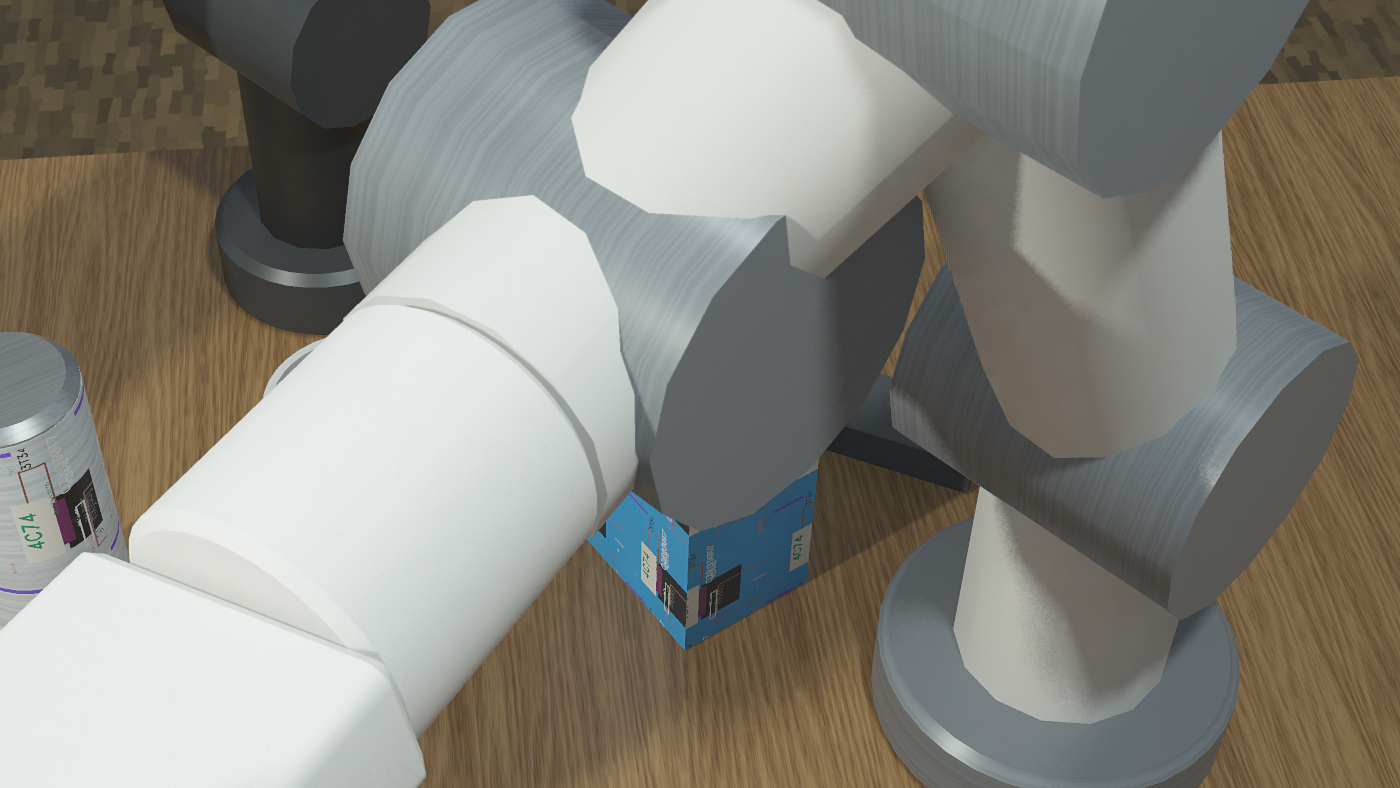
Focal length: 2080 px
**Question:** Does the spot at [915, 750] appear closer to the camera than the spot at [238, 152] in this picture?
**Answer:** yes

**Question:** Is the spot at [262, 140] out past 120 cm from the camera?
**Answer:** no

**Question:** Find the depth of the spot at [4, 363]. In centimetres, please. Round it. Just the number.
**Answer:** 68

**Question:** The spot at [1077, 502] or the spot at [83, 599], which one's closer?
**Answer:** spot at [83, 599]

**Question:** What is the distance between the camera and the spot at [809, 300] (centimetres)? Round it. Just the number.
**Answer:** 48

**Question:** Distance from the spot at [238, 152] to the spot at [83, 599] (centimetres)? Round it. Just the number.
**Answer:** 57

